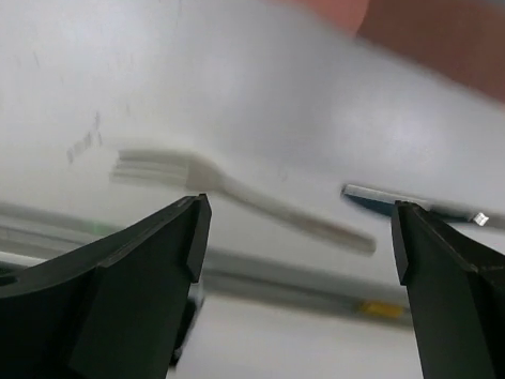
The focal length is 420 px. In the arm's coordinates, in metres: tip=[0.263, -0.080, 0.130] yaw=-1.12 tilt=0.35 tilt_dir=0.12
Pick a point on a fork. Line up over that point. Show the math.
Fork: pixel (189, 170)
Going straight down, the gripper lands at: (282, 85)
Gap right in the image: about -0.063 m
Gap up in the image: about -0.059 m
Image right, in the arm's axes = (cos(yaw), sin(yaw)) = (cos(-1.12), sin(-1.12)) = (0.436, -0.900)
Image up, in the arm's axes = (-sin(yaw), cos(yaw)) = (0.900, 0.436)
Move = gap right * image right + gap up * image up = -0.063 * (0.436, -0.900) + (-0.059) * (0.900, 0.436) = (-0.081, 0.031) m
Goal = tip + move = (0.263, -0.080) + (-0.081, 0.031) = (0.182, -0.049) m
Length of the move = sqrt((-0.081)^2 + 0.031^2) = 0.087 m
Lined up before the move (within 0.02 m)? 0.087 >= 0.02, so no
